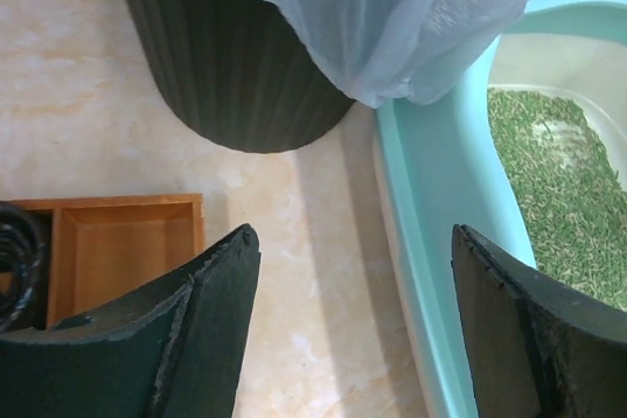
Question: left or right to line up w/ the wooden tray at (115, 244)?
Answer: left

Question: How far does the green litter lie from the point of view of this shot in centimetres? Roughly is fine.
Answer: about 41 centimeters

Question: Please estimate how far the wooden tray lies ahead of the gripper tips along its pointing axis. Measure in centimetres. Roughly is fine.
Answer: about 9 centimeters

Question: What direction, left or right, puts the gripper in line with the green litter?
Answer: right

